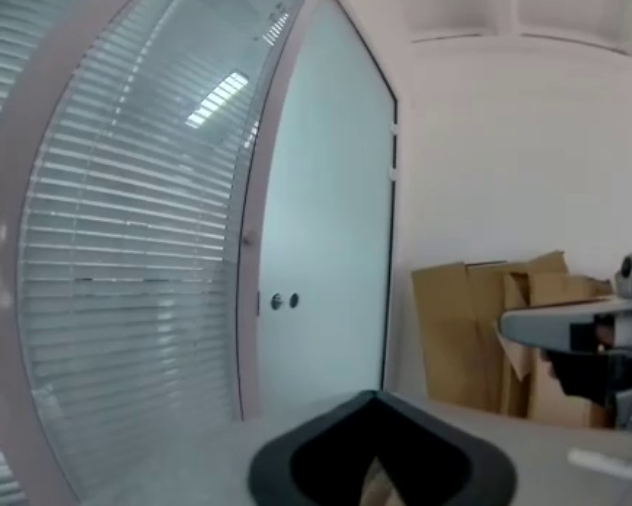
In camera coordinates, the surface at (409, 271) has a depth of 48 inches.
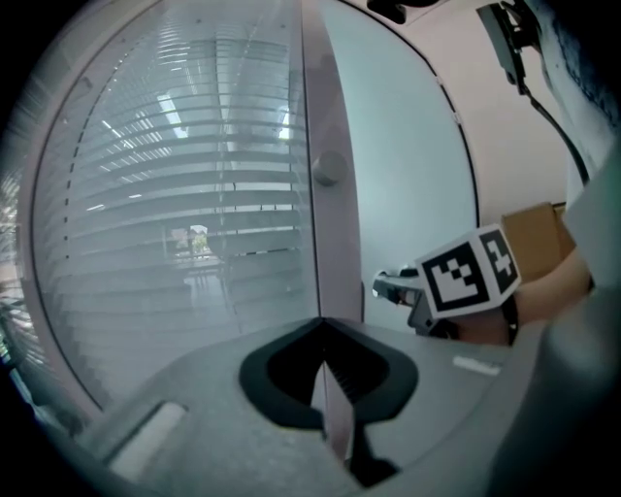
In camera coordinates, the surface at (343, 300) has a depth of 6 inches.
